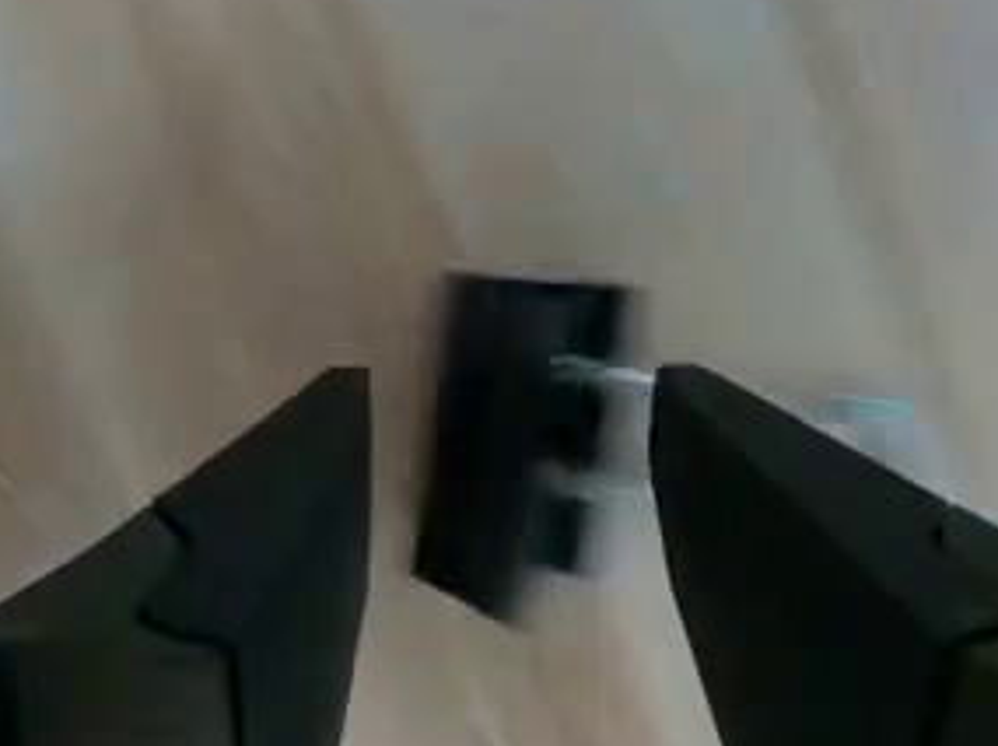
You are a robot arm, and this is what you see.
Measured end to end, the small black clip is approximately 37 mm.
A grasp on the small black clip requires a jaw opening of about 19 mm.
